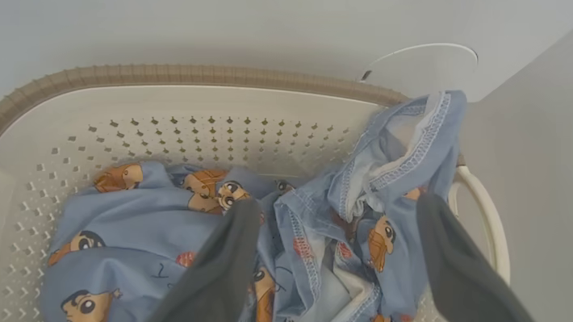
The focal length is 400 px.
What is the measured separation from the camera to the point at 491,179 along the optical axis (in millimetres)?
407

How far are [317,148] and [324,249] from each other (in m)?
0.088

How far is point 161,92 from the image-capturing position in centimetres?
25.9

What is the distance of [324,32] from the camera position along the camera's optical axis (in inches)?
10.35

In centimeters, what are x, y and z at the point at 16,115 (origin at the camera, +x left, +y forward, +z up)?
(14.4, 23.4, 2.5)

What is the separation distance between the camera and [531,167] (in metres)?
0.417

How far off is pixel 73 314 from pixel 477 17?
316 millimetres

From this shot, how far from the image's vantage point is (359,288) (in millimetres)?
278

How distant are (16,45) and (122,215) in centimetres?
12.1

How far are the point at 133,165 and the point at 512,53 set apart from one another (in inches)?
12.52

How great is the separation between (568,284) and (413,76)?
0.905 feet

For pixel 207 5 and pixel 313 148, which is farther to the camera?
pixel 313 148

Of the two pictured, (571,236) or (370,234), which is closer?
(370,234)

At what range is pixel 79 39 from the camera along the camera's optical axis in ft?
0.828

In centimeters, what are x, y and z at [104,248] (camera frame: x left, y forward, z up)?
(11.0, 26.7, -5.4)

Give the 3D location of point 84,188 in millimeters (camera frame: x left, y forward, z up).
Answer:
(139, 302, -19)

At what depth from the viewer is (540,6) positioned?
245 mm

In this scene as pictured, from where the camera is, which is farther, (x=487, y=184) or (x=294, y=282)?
(x=487, y=184)

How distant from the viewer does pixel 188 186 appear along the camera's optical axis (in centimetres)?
31.5

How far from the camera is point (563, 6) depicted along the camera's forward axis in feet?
0.808

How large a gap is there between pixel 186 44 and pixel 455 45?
0.197 metres
